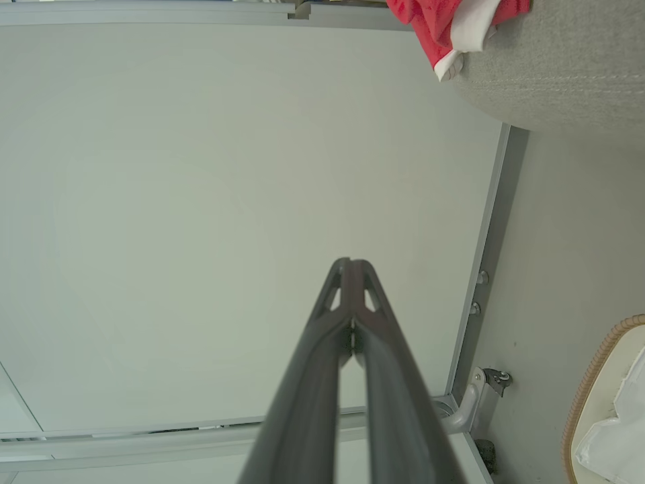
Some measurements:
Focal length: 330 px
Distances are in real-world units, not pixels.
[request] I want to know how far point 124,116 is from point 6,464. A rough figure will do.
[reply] 105 cm
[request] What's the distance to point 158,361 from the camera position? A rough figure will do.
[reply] 85 cm
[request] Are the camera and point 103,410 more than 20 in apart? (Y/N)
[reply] Y
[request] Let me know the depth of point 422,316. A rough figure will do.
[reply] 85 cm
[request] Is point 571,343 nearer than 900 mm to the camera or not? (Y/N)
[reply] Y
